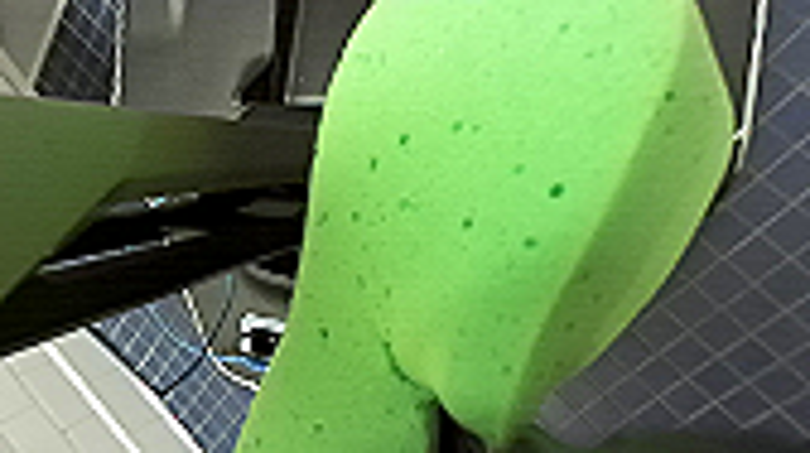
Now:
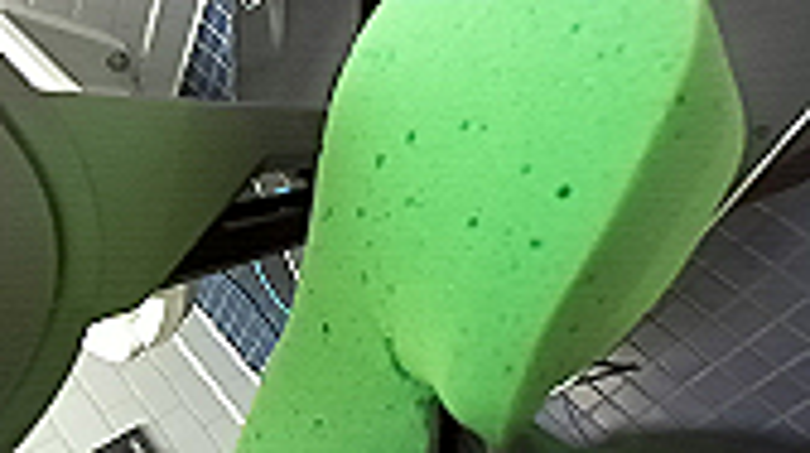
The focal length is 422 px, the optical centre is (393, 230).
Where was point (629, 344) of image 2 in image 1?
hidden
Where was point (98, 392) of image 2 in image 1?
out of view
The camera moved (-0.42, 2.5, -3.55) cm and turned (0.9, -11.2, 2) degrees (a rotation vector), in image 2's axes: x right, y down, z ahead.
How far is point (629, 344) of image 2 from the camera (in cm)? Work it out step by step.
In image 1: hidden, so can't triangulate
Depth by eye ~ 64.1 cm
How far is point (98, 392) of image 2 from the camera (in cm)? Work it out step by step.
In image 1: out of view, so can't triangulate
Depth by eye ~ 97.4 cm
